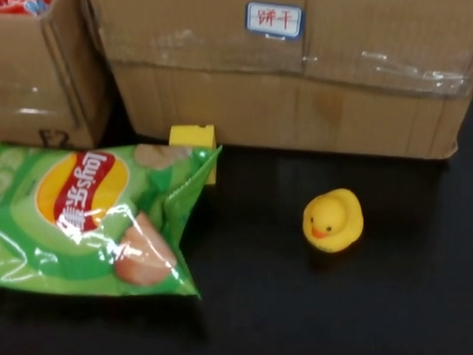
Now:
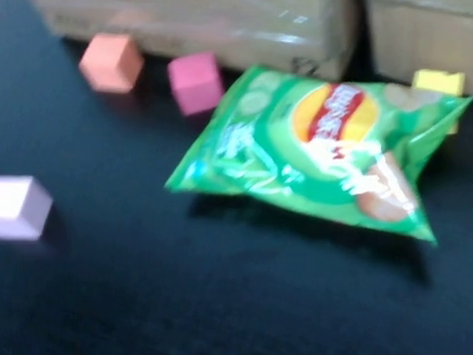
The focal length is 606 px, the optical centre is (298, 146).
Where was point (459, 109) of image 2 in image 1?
[211, 160]
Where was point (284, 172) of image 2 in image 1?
[34, 255]
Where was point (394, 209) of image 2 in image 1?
[155, 270]
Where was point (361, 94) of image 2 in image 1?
[110, 159]
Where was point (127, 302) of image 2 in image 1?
out of view
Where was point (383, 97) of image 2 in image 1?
[133, 159]
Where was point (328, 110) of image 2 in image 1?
[76, 181]
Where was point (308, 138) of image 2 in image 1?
[55, 214]
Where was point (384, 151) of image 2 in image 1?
[136, 214]
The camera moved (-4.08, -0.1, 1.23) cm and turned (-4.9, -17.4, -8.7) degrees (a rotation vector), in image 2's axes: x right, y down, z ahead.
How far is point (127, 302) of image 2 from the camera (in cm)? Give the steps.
Match in image 1: out of view, so can't triangulate
Depth by eye ≈ 44.1 cm
